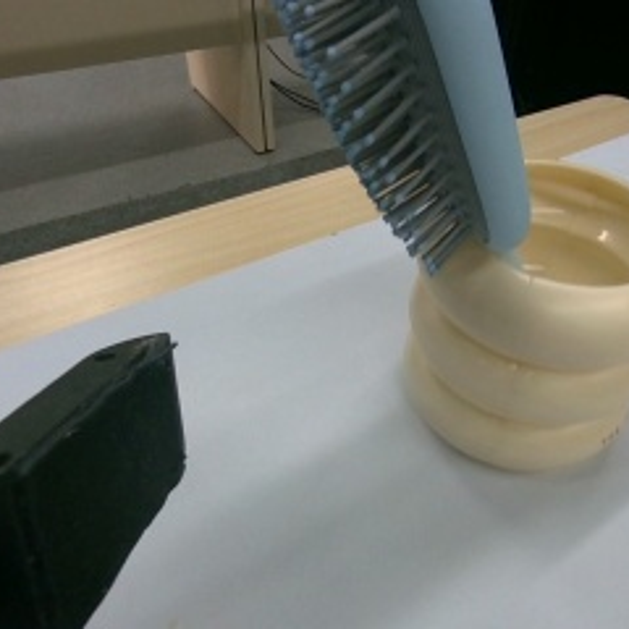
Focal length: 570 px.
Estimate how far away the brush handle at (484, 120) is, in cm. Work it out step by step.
Real size: about 1.3 cm
Endpoints: (459, 128), (512, 113)
Size in the image = sqrt((512 - 459)^2 + (128 - 113)^2) = 55 px
Distance from the camera = focal length * real size / size in the image = 570 * 1.3 / 55 = 13.5 cm
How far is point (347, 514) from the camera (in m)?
0.229
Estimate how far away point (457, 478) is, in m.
0.244
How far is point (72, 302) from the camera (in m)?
0.329
